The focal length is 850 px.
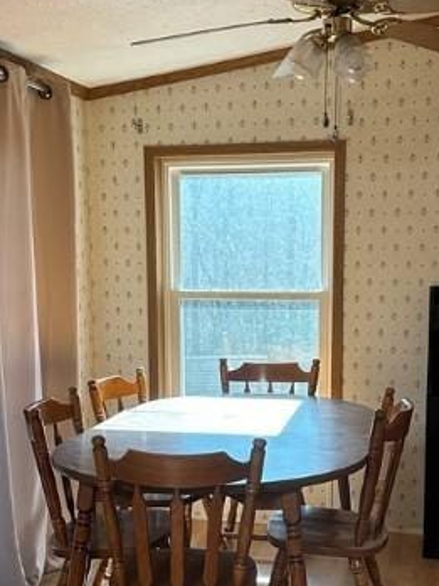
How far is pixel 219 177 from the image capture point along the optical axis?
14.9 feet

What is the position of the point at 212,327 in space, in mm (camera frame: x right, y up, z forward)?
(-34, -189, 4552)

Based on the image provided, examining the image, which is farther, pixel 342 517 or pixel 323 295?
pixel 323 295

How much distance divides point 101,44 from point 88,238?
1.20 metres

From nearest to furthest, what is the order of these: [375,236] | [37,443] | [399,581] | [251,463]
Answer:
[251,463] → [37,443] → [399,581] → [375,236]

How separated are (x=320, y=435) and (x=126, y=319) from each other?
1.89m

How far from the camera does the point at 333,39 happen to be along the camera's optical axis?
2679 mm

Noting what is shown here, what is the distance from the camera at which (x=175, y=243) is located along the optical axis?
4.59 metres

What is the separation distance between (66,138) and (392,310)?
1777mm

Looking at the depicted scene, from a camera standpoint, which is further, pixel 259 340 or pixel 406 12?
pixel 259 340

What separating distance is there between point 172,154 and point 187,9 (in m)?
1.16

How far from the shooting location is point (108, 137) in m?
4.61

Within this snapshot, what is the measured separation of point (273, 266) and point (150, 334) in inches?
29.5

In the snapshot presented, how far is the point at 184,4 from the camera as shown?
11.0ft

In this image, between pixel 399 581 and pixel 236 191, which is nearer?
pixel 399 581

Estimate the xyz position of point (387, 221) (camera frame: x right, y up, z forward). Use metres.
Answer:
(0.83, 0.35, 4.26)

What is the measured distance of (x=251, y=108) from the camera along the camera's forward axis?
4404mm

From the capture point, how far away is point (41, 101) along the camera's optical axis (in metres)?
3.89

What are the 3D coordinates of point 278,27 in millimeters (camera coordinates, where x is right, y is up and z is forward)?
(256, 1130, 3819)

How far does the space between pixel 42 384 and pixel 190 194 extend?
1354 mm

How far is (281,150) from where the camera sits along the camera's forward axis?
436 centimetres

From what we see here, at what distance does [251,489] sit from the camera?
2286mm

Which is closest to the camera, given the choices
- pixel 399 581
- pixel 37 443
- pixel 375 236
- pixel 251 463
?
pixel 251 463
